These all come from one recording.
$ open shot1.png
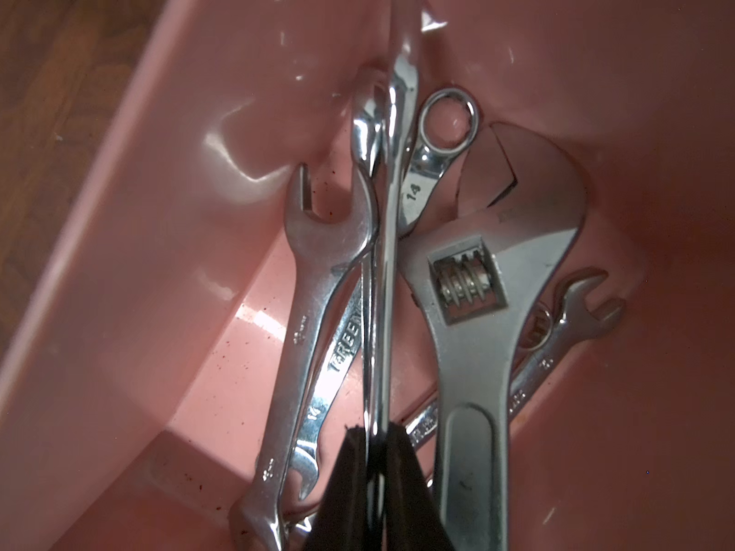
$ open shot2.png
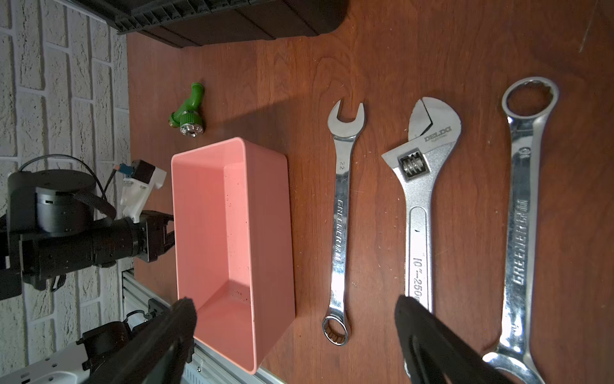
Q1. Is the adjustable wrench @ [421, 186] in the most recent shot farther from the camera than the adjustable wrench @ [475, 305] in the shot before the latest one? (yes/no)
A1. Yes

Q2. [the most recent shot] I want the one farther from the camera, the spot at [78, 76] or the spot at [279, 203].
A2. The spot at [78, 76]

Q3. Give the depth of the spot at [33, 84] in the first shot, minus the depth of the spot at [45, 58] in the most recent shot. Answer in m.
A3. -0.410 metres

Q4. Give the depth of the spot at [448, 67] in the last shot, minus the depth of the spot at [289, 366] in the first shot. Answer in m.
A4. 0.061 metres

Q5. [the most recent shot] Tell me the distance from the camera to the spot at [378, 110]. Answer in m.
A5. Approximately 0.219 metres

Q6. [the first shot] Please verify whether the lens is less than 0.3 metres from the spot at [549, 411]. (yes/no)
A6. Yes

